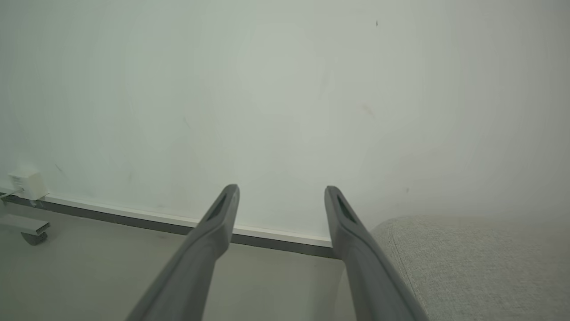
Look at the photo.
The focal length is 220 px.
Measured from the camera, the pale wall located at <285, 88> is 46.8 cm away.
Point <341, 60> lies at roughly 42.9 cm from the camera.
The distance from the camera to point <117, 169> is 63.3 cm.
From the camera's viewpoint, the closer of point <385, 26> and point <278, 281> is point <385, 26>.
Measured from the camera, point <228, 268> is 60.8 cm away.
